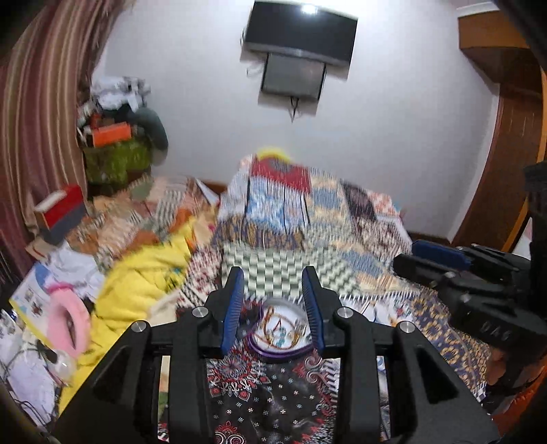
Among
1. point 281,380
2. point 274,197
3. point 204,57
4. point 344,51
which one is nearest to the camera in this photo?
point 281,380

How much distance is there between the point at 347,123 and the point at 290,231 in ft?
3.793

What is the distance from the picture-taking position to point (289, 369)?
0.769 ft

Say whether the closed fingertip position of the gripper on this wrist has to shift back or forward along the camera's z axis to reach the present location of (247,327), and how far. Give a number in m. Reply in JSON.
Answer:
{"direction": "forward", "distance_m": 0.142}

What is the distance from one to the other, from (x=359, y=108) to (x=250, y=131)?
828mm

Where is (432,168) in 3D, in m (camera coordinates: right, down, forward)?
(1.449, -0.471, 1.477)

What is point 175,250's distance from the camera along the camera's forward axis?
1.519ft

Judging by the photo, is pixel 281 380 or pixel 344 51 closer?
pixel 281 380

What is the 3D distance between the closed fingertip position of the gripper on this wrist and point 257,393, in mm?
189

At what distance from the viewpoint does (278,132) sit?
1.435 meters

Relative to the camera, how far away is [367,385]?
0.040 meters

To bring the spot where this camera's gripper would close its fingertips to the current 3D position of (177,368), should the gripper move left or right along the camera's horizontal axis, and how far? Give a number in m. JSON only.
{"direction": "left", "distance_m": 0.030}

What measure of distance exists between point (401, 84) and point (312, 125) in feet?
2.707

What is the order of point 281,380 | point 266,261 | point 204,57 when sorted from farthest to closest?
point 204,57
point 266,261
point 281,380

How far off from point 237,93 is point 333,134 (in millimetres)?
753

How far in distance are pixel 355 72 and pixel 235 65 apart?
863mm

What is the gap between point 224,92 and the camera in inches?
50.31

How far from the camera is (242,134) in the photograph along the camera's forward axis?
144.8 centimetres

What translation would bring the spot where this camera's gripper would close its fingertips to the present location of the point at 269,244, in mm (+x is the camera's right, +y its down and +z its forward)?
(-14, 29, 426)

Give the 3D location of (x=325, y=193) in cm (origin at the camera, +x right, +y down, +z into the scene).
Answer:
(20.3, -10.4, 81.5)

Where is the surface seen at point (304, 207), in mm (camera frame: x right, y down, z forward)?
(108, -46, 740)

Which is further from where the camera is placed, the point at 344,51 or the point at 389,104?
the point at 389,104

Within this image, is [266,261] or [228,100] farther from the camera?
[228,100]

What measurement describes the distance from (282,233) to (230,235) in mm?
163

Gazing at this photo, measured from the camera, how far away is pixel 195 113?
135.4 centimetres

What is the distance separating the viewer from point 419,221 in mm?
1776

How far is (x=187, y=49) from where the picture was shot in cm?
107.6
